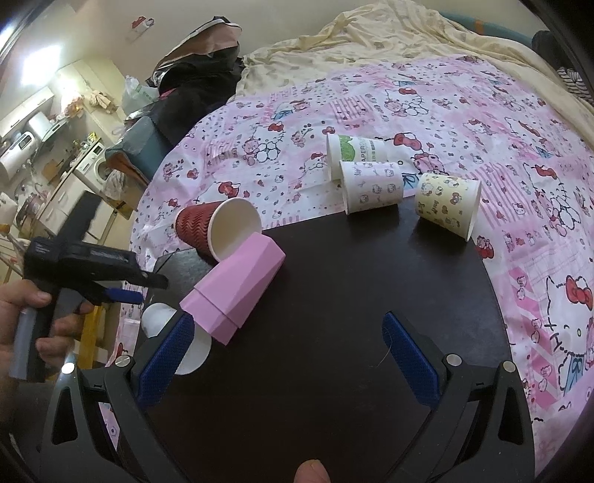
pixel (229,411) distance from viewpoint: 7.6 in
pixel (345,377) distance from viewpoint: 7.2 in
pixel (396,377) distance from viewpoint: 6.5 in
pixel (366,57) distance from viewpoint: 25.5 in
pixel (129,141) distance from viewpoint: 17.0 in
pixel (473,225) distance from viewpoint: 8.1 in
